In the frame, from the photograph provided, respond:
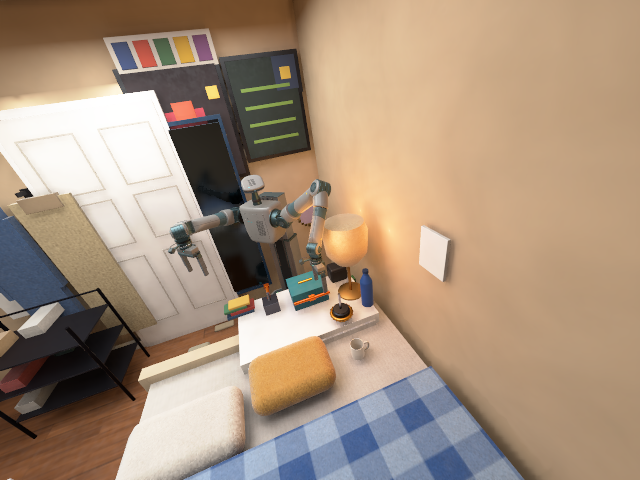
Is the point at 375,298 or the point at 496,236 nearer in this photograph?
the point at 496,236

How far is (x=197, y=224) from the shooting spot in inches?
63.89

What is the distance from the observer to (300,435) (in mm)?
996

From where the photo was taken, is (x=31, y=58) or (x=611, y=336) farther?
(x=31, y=58)

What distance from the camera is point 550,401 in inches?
28.38

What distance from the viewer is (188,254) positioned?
4.268 ft

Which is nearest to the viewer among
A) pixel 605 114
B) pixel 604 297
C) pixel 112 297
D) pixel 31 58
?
pixel 605 114

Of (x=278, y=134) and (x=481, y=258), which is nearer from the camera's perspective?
(x=481, y=258)

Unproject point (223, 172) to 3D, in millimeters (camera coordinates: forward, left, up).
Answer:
(1995, 791, 553)

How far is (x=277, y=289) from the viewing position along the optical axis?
2536 millimetres

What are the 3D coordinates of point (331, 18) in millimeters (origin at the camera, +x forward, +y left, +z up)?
(1299, -61, 1182)

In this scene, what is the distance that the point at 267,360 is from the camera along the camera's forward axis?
1.231 m

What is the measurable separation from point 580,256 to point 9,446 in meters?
3.498

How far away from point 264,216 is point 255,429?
1.204 m

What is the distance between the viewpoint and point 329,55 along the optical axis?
4.724ft

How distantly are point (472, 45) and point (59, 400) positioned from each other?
3172 mm

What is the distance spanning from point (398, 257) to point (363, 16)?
1120mm

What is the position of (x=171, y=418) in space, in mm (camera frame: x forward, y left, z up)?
(1082, 660, -793)

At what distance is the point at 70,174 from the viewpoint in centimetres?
168.9

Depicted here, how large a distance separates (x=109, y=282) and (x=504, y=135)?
273.1cm

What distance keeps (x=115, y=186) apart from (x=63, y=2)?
1.063 meters

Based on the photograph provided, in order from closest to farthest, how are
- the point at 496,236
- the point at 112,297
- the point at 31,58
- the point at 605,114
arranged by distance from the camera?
the point at 605,114
the point at 496,236
the point at 31,58
the point at 112,297

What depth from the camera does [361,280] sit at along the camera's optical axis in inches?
57.93
